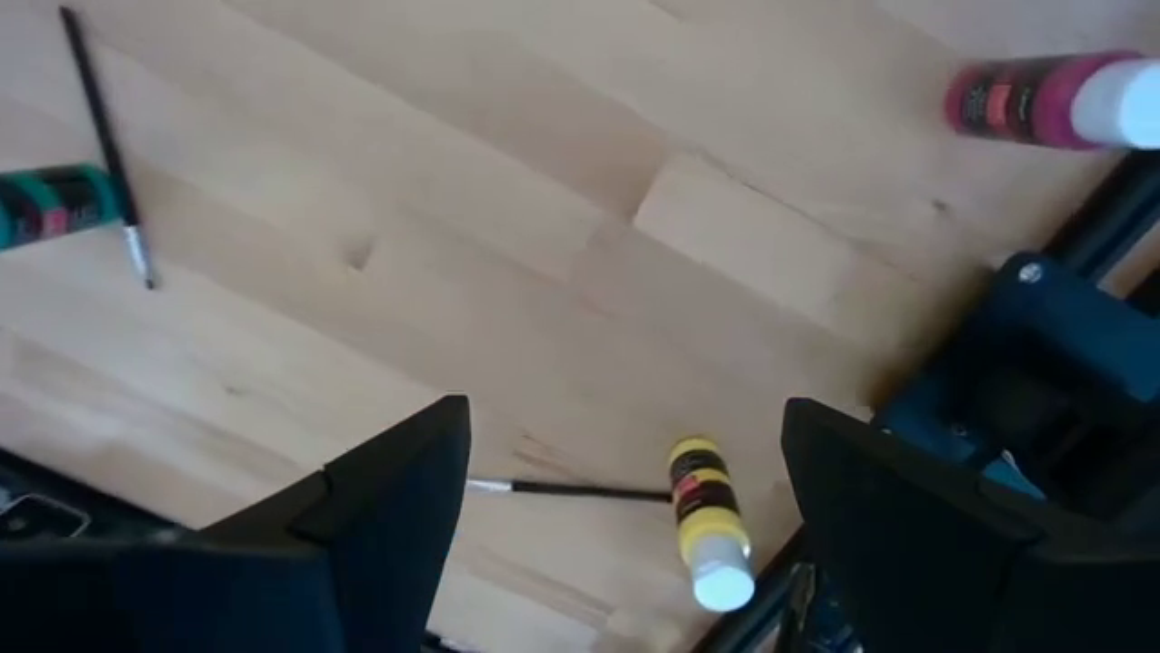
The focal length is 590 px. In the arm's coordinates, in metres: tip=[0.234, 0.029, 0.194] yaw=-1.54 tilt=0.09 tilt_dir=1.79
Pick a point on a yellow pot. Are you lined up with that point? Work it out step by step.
Yellow pot: at (705, 523)
Where the gripper would land: (633, 210)
Offset right in the image ≈ 0.041 m
Offset up in the image ≈ -0.137 m
Image right, in the arm's axes = (cos(yaw), sin(yaw)) = (cos(-1.54), sin(-1.54)) = (0.031, -1.000)
Image up, in the arm's axes = (-sin(yaw), cos(yaw)) = (1.000, 0.031)
Move = offset right · image right + offset up · image up = 0.041 · (0.031, -1.000) + (-0.137) · (1.000, 0.031) = (-0.136, -0.045) m
New position = tip + move = (0.234, 0.029) + (-0.136, -0.045) = (0.098, -0.016) m
Distance to move = √((-0.136)² + (-0.045)²) = 0.143 m
Lined up (within 0.02 m)? 0.143 ≥ 0.02, so no
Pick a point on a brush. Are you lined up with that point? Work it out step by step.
Brush: at (564, 488)
Where the gripper would land: (633, 210)
Offset right in the image ≈ -0.036 m
Offset up in the image ≈ -0.173 m
Image right, in the arm's axes = (cos(yaw), sin(yaw)) = (cos(-1.54), sin(-1.54)) = (0.031, -1.000)
Image up, in the arm's axes = (-sin(yaw), cos(yaw)) = (1.000, 0.031)
Move = offset right · image right + offset up · image up = -0.036 · (0.031, -1.000) + (-0.173) · (1.000, 0.031) = (-0.174, 0.031) m
New position = tip + move = (0.234, 0.029) + (-0.174, 0.031) = (0.060, 0.060) m
Distance to move = √((-0.174)² + 0.031²) = 0.177 m
Lined up (within 0.02 m)? 0.177 ≥ 0.02, so no
